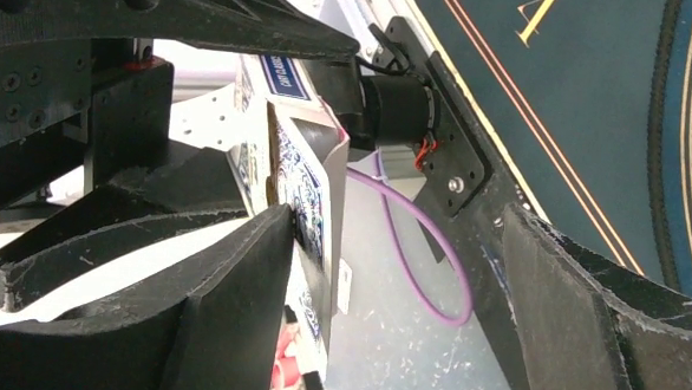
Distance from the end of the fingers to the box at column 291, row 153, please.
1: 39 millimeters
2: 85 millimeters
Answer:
1
